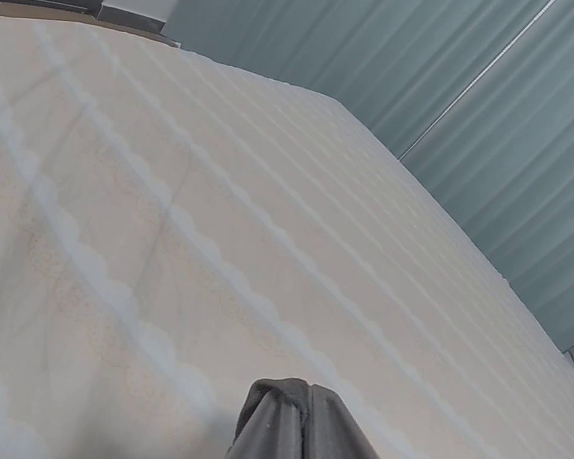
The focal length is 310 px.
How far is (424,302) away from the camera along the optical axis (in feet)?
1.232

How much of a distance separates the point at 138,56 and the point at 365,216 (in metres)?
0.381

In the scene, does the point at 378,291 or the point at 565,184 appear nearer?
the point at 378,291

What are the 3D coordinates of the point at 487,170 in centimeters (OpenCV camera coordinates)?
(86.7, -26.0, 118.7)

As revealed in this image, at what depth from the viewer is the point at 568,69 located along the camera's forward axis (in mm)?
902

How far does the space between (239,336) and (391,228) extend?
0.369 m

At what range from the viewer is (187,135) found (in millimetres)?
299

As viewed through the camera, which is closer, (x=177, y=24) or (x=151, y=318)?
(x=151, y=318)

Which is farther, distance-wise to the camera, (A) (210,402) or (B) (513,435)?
(B) (513,435)

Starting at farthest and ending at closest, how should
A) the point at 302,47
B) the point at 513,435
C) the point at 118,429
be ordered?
the point at 302,47 → the point at 513,435 → the point at 118,429

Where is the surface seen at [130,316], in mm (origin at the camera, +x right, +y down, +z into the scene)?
(-80, 44, 147)

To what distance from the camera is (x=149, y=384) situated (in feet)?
0.428

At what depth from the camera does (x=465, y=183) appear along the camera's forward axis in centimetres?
124.4

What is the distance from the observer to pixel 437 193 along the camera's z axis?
4.310ft

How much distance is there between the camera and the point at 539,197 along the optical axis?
1.106m

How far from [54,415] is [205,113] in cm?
33.5

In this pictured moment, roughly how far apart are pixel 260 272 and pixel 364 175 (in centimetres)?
43.6

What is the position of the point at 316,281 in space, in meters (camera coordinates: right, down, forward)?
(0.025, 0.045, 0.266)

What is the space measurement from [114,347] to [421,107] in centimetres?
143.5

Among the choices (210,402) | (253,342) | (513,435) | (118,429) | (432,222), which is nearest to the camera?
(118,429)

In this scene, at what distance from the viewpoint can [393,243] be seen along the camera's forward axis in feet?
1.460

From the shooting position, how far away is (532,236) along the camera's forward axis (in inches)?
45.61

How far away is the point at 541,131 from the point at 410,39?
0.695 m
